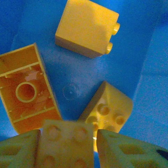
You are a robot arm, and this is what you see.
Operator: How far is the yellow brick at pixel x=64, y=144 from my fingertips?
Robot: Distance from the claw tips to the yellow brick at pixel x=64, y=144 is estimated at 2.1 centimeters.
